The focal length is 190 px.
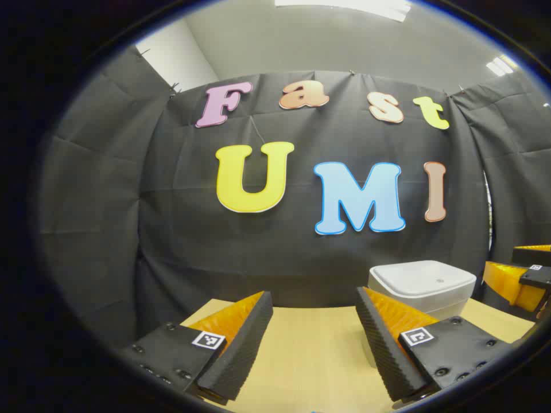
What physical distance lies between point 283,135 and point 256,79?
55.8 centimetres

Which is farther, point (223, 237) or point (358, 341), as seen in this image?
point (223, 237)

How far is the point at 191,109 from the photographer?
0.937 meters

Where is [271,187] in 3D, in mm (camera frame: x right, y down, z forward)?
(-20, -91, 786)

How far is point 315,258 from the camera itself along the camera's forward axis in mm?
723

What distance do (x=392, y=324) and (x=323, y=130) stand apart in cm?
90.7

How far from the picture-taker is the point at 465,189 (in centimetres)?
63.5

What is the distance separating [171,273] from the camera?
2.694ft

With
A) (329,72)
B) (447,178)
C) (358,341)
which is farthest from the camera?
(329,72)

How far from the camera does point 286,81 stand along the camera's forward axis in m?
0.871

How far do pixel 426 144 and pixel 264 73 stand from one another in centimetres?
112.0

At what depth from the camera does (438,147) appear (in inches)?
27.18

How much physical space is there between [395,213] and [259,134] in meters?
0.778

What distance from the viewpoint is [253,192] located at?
2.661 ft

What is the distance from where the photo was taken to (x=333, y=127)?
799 millimetres

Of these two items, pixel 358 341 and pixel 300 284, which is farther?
pixel 300 284

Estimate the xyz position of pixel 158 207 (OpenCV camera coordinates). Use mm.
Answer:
(-656, 2, 867)

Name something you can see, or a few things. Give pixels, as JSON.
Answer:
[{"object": "bright light fixture", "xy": [345, 6]}]
